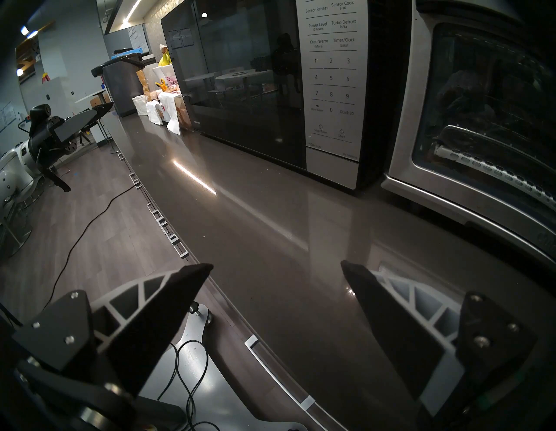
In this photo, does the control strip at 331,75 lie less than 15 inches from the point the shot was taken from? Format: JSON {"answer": true}
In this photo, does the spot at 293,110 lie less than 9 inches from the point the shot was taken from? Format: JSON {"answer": false}
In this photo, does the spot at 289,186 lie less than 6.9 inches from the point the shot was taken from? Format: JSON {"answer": false}
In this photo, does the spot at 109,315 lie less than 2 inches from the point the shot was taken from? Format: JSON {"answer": false}
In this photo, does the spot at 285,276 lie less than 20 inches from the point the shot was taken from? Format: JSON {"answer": true}
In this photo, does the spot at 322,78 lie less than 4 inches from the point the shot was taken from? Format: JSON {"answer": false}
